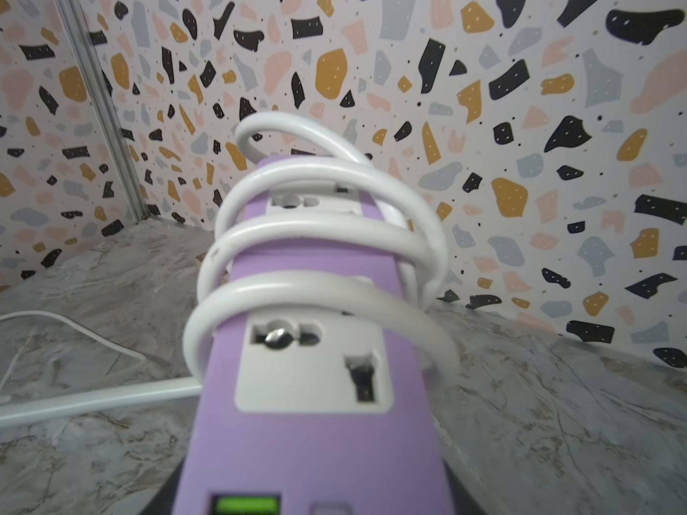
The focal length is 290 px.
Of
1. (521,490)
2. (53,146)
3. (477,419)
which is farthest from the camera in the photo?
(53,146)

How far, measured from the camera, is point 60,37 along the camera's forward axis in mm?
539

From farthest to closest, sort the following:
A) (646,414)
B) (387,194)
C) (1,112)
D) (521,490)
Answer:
(1,112)
(646,414)
(521,490)
(387,194)

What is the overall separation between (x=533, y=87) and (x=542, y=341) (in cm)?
33.9

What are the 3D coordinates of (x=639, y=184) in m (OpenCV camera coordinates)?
(0.361, -0.084, 0.396)

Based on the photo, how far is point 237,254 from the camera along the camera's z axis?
76 mm

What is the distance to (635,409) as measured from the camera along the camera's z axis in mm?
399

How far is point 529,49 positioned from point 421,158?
0.545ft

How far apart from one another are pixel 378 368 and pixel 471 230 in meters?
0.477

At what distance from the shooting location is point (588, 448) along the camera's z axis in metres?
0.355

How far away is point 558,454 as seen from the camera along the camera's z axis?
0.347 m

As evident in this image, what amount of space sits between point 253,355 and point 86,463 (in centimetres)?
39.4

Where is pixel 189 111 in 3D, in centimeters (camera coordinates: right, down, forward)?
(-32.8, -28.8, 57.5)

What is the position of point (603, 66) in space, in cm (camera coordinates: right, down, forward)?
(29.0, -20.2, 35.8)

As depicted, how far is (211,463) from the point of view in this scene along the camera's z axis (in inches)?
1.94

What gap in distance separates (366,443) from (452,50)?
18.29 inches

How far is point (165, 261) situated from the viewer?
1.920 ft

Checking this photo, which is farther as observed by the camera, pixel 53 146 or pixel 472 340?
pixel 53 146

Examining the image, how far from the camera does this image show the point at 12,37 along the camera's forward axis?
0.477 m

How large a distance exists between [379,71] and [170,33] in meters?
0.411

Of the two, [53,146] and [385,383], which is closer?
[385,383]

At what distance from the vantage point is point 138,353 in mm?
401

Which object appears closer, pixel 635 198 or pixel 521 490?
pixel 521 490
